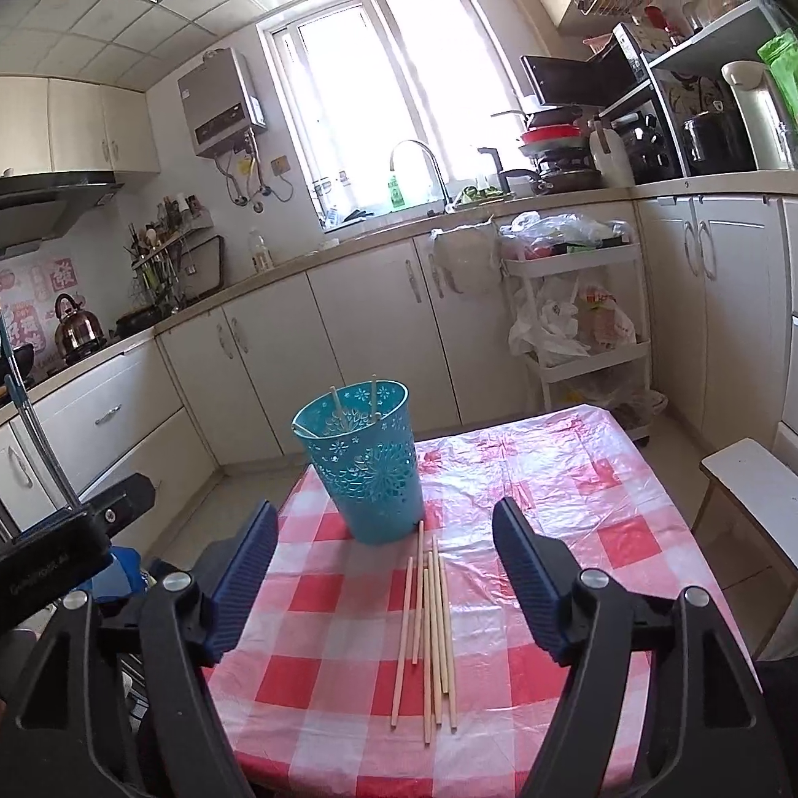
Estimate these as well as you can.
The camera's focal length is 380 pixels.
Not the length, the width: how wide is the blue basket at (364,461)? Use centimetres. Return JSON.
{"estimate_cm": 10.5}
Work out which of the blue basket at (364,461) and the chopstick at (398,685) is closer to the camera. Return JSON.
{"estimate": "chopstick"}
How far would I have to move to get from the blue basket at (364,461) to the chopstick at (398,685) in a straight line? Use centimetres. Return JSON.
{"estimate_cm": 21.2}
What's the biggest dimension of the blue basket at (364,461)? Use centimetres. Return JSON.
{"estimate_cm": 19.2}
